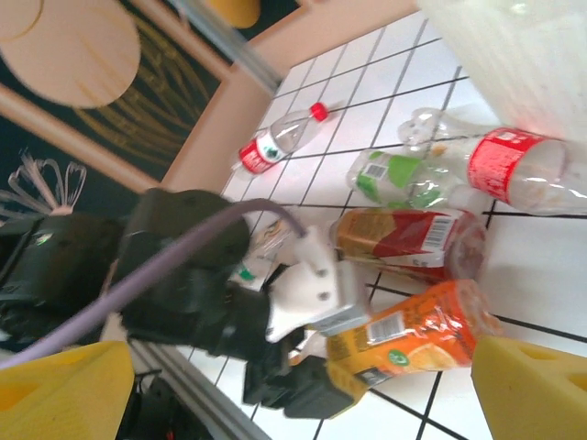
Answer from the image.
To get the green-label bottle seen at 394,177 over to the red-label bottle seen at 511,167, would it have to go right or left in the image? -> right
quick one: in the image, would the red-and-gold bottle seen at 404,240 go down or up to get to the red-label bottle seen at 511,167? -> up
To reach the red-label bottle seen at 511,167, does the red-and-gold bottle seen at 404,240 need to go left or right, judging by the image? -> right
